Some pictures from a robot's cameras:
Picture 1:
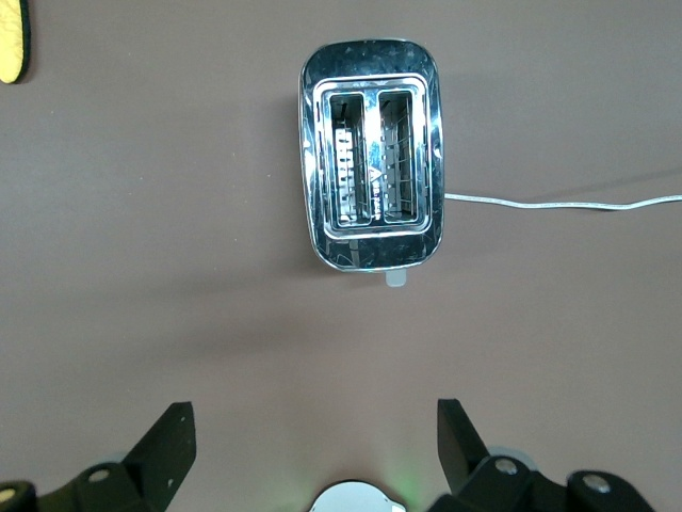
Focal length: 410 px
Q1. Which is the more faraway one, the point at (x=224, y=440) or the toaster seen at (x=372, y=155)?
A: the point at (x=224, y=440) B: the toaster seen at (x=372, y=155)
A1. A

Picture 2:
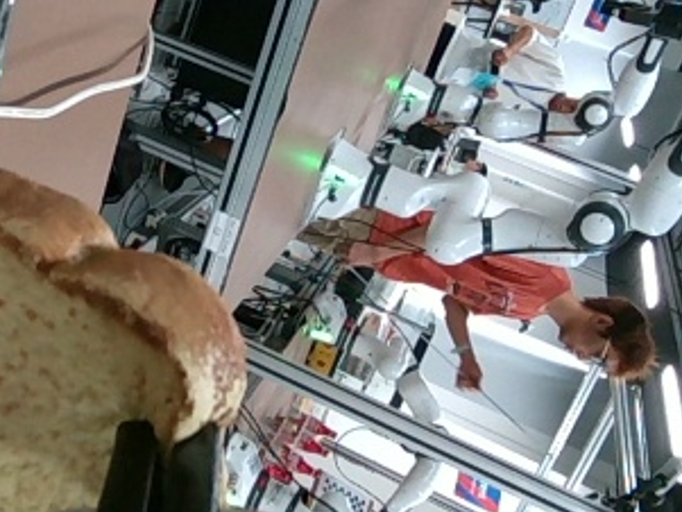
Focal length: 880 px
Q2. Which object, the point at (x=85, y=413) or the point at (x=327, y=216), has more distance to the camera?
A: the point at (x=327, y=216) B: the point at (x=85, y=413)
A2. A

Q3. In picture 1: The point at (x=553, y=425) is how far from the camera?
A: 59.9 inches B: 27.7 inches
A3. B

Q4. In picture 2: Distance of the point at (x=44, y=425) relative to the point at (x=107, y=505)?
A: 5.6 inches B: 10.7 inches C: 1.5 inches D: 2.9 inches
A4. C

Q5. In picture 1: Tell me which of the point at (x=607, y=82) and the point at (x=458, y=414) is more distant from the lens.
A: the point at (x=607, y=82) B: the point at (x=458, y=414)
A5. A

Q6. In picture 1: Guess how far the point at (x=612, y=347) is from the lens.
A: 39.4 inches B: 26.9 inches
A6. B

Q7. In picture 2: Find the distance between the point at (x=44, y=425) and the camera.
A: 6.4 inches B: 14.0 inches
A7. A

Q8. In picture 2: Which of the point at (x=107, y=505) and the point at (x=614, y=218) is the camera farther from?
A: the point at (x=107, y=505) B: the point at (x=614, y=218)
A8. B

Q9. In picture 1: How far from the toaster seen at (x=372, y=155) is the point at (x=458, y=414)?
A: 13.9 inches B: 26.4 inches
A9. A

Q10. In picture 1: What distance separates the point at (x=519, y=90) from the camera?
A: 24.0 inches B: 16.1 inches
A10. A

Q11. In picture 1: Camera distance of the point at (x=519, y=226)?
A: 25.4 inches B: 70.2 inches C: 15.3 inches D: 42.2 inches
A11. A

